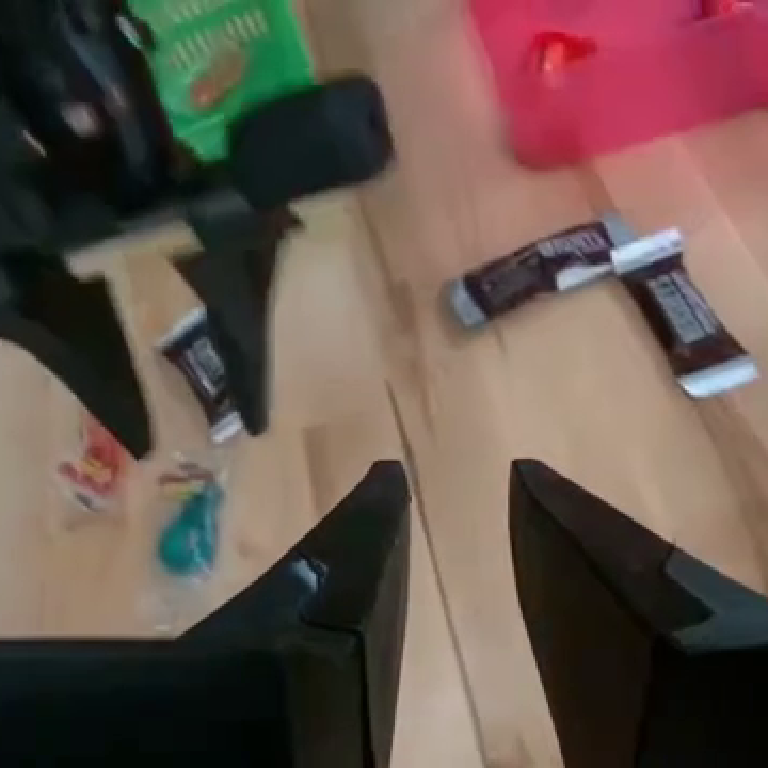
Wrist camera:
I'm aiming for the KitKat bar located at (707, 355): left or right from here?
right

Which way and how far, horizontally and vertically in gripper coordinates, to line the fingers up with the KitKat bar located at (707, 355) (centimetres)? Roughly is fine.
right: 11 centimetres / down: 4 centimetres

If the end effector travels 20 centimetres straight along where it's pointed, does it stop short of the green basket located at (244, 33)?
yes

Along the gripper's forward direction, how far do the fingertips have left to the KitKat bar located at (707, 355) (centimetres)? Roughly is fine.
~18 centimetres

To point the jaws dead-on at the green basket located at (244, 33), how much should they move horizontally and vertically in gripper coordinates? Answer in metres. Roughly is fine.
left: 0.12 metres / up: 0.11 metres

